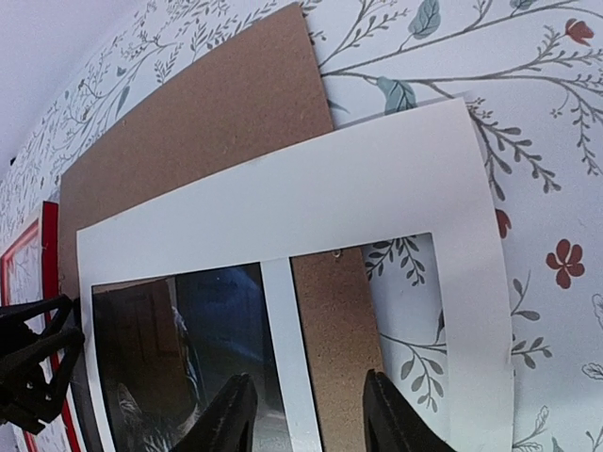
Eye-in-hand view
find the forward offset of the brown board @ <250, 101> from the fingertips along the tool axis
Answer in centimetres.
about 11.4 centimetres

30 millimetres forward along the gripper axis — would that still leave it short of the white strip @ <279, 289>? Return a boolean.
true

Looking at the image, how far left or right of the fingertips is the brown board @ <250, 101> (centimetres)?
left by 2.9 centimetres

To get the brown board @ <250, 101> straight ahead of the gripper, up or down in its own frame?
up

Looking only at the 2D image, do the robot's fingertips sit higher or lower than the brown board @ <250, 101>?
lower

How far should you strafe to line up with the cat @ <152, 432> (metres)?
left by 0.106 metres

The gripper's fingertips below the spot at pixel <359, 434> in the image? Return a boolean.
false

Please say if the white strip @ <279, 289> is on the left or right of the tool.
left

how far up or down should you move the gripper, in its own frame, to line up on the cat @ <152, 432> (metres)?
down by 0.118 metres

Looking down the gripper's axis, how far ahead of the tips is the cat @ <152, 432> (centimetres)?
about 3.4 centimetres

